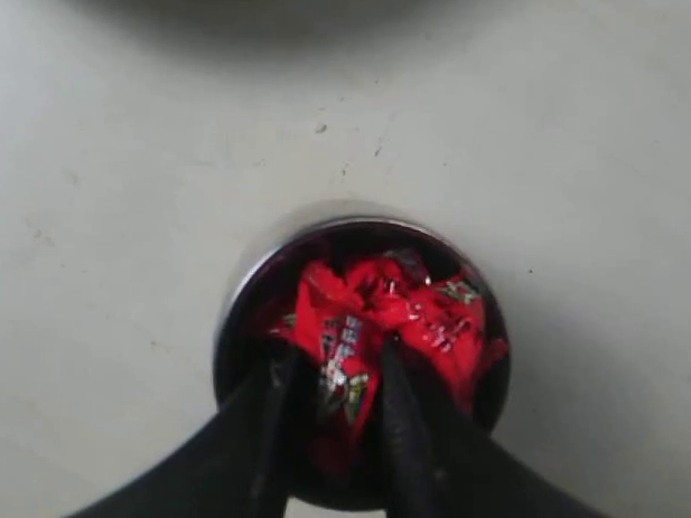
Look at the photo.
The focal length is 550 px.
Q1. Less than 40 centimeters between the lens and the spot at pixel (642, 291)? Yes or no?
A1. Yes

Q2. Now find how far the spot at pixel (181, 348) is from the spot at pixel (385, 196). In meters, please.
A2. Roughly 0.091 meters

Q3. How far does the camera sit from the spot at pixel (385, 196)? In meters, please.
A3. Roughly 0.198 meters

